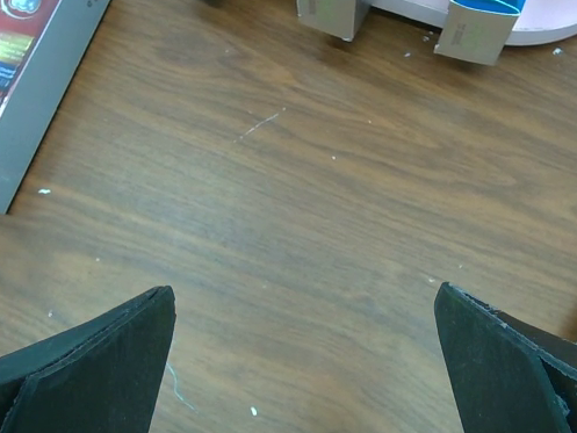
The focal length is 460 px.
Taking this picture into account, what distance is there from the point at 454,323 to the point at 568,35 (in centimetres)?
28.3

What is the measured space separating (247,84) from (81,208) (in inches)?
5.85

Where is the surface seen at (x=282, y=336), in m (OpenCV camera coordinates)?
(-0.004, 0.076, 0.289)

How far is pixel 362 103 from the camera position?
331 mm

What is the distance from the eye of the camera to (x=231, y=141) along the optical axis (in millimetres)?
331

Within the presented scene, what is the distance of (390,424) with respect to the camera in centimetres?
26.8

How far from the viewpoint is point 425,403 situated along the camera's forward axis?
0.885 ft

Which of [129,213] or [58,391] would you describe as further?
[129,213]

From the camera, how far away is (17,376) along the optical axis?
0.07 meters

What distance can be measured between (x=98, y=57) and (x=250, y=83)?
12.2cm

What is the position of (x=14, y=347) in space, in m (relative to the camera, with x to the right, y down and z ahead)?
(-0.181, 0.087, 0.303)

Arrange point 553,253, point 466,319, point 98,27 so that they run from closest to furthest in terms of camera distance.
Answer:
1. point 466,319
2. point 553,253
3. point 98,27

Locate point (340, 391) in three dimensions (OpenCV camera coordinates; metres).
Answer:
(0.032, 0.108, 0.276)

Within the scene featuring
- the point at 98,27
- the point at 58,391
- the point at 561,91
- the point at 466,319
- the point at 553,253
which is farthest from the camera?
the point at 98,27

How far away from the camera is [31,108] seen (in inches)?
12.86

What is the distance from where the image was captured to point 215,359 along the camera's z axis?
289 mm

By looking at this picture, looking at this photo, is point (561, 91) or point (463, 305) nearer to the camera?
point (463, 305)

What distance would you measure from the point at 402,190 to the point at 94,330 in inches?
9.55

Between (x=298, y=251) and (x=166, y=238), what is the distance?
0.299ft

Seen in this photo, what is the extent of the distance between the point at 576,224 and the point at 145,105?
31.3 cm

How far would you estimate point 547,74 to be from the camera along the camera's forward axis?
325mm

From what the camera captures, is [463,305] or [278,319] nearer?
[463,305]

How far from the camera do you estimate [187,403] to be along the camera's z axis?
0.927 ft
